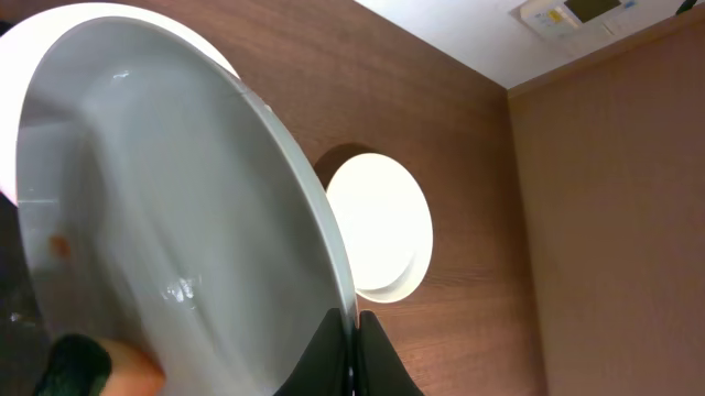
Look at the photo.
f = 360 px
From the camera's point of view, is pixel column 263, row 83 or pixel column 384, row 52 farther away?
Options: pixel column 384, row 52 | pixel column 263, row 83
pixel column 384, row 52
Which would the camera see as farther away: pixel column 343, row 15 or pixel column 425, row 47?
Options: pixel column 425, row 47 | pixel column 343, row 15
pixel column 425, row 47
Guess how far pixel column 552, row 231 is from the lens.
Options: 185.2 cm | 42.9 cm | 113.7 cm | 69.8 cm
69.8 cm
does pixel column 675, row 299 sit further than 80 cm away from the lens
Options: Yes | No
No
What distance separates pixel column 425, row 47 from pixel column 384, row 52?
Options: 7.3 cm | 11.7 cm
11.7 cm
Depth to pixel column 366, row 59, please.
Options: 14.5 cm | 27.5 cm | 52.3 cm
52.3 cm
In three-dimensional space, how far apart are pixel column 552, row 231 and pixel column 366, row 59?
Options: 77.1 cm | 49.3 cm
49.3 cm
